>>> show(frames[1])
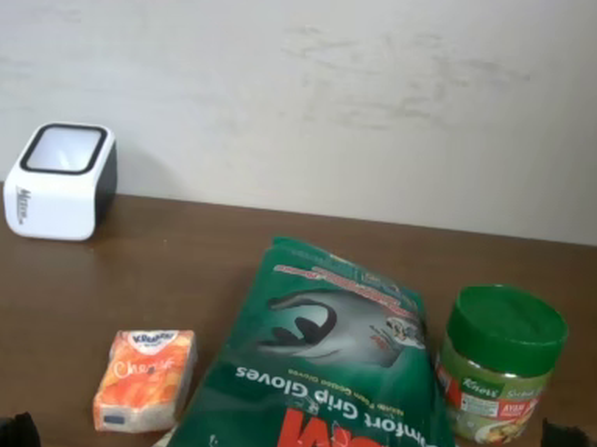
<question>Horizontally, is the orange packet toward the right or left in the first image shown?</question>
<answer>left</answer>
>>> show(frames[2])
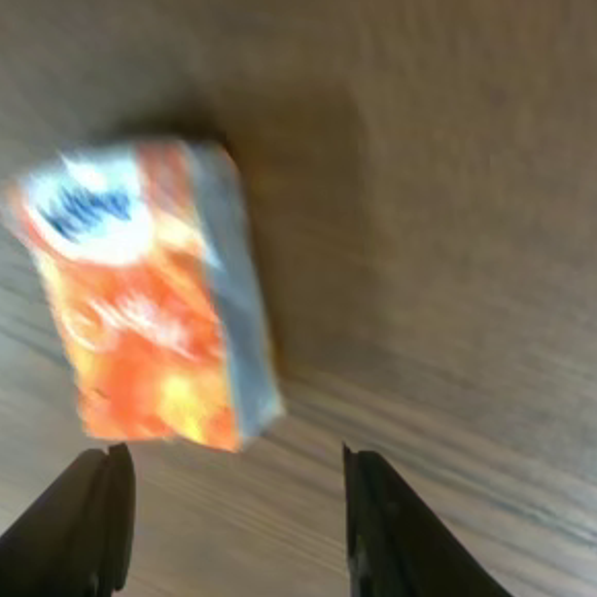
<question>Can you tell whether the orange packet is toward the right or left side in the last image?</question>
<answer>left</answer>
